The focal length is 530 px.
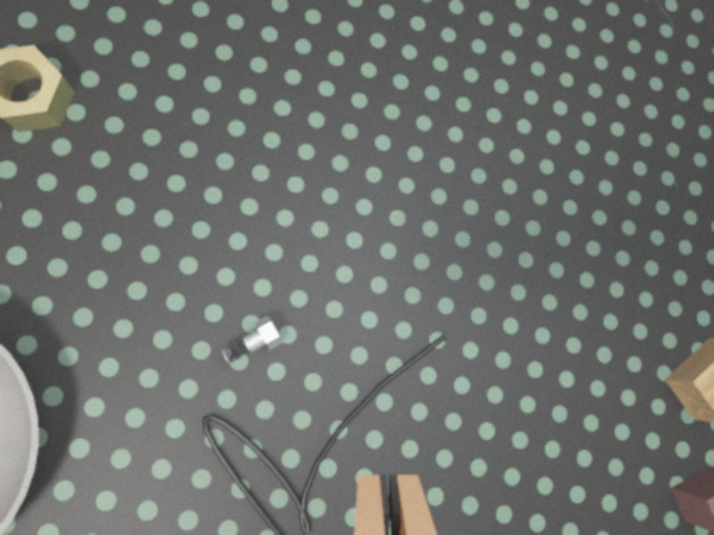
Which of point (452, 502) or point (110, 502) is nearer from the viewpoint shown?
point (110, 502)

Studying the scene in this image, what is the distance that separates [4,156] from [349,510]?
0.281 meters

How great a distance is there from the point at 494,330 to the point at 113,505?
0.239 m

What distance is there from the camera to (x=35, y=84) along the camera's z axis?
305 mm

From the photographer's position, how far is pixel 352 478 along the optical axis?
30.5 cm

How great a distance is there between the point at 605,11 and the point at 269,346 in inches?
13.18

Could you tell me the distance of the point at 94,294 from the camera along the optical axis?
0.967 feet

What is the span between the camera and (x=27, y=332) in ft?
0.940

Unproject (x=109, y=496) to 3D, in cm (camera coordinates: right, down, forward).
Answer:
(-13.3, 12.3, 28.2)

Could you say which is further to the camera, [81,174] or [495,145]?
[495,145]

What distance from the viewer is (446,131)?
0.346m

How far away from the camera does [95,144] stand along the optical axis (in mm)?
306

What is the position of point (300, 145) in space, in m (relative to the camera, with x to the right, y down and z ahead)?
(-0.035, -0.076, 0.327)

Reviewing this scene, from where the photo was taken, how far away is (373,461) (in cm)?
30.8

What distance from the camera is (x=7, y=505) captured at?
253 millimetres

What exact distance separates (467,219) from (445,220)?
15mm

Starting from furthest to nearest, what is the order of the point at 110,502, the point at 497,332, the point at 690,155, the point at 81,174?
the point at 690,155 → the point at 497,332 → the point at 81,174 → the point at 110,502
